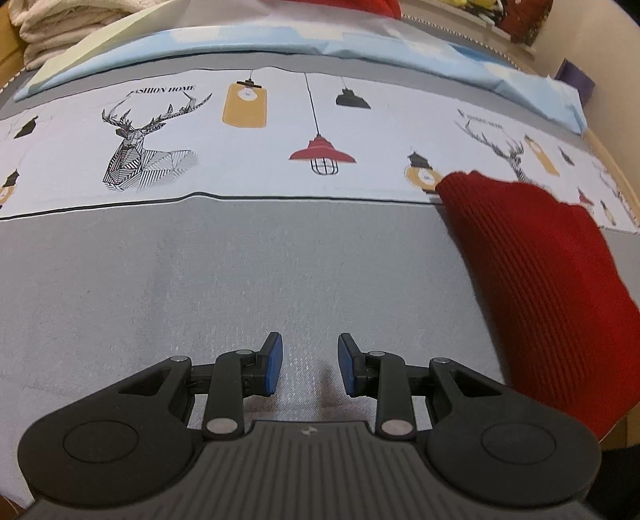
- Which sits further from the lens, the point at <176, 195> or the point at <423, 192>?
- The point at <423, 192> is more distant.
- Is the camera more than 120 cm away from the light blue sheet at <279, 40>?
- no
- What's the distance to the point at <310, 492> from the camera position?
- Its depth is about 4.2 cm.
